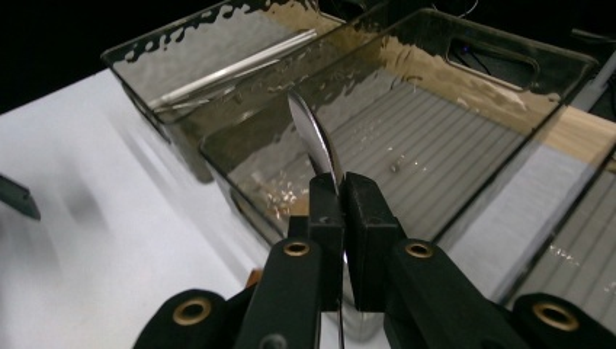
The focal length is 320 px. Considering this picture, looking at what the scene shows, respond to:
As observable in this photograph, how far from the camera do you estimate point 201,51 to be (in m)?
0.376

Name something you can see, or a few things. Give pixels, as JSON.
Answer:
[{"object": "spoon", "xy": [313, 143]}]

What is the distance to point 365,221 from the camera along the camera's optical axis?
7.4 cm

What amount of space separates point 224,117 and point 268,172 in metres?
0.060

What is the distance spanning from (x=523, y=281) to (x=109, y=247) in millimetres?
311

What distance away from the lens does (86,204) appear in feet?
0.954

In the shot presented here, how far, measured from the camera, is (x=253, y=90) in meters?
0.266

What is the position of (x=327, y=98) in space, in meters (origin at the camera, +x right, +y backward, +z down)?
(0.018, -0.283, -0.068)

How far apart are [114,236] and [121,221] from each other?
0.014 meters

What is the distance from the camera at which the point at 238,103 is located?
26.3 centimetres

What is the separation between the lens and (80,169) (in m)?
0.321

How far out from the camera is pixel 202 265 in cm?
24.0

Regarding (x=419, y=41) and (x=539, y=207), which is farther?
(x=419, y=41)

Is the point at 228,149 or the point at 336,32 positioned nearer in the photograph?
the point at 228,149

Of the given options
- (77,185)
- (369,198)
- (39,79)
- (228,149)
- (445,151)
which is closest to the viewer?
(369,198)

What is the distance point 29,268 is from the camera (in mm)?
255

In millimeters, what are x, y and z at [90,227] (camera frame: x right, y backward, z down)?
(-189, -274, 46)

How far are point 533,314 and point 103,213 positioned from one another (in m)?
0.319
